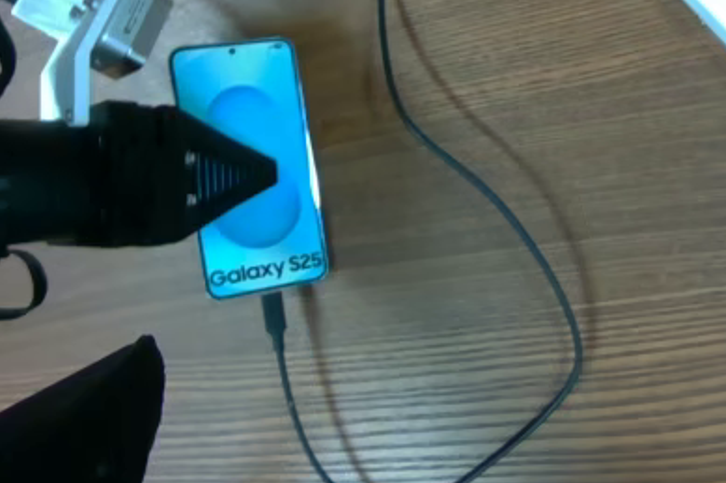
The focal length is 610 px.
Operator: Give the straight-line distance between the phone and the tool tip. In centimetres, please.
Robot: 28.6
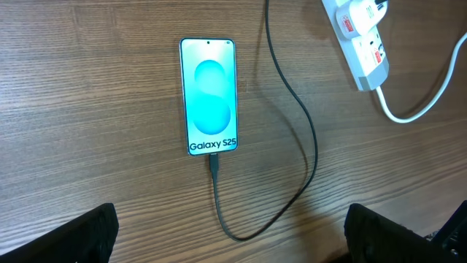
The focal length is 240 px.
Operator: Give the straight-line distance between the phone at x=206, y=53 and the tool tip. In centimetres, please.
Robot: 23.9
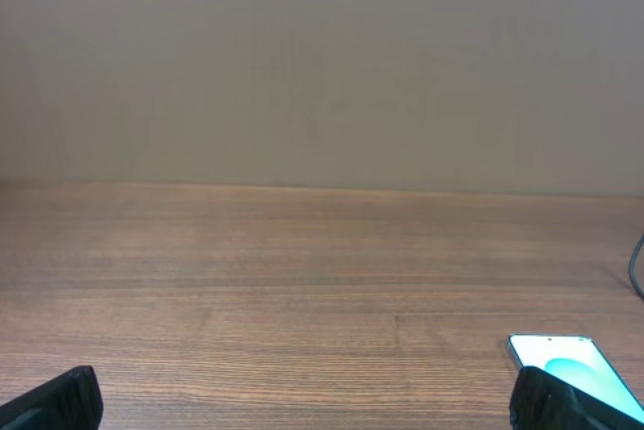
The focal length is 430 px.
Operator: Give the straight-line distance between the phone and the tool tip. In centimetres, please.
Robot: 31.9
